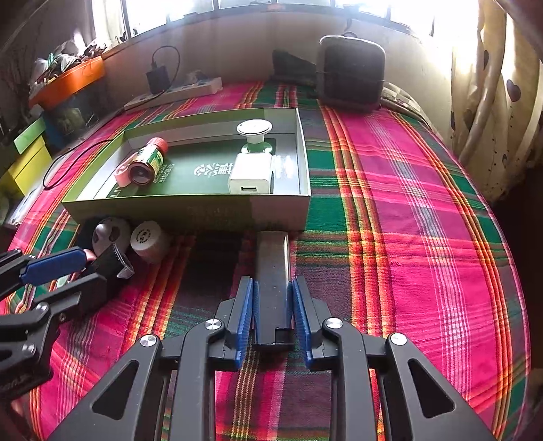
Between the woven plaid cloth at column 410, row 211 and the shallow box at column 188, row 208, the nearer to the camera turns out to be the shallow box.
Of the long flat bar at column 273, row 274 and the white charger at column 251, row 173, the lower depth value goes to the long flat bar.
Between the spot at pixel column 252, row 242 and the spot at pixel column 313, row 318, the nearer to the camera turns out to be the spot at pixel column 313, row 318.
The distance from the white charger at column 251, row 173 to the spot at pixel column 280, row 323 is 11.3 centimetres.
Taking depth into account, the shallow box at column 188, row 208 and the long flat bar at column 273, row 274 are 7.3 centimetres apart.
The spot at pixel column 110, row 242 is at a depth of 13.3 centimetres.
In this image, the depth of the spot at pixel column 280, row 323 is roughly 10.4 centimetres.
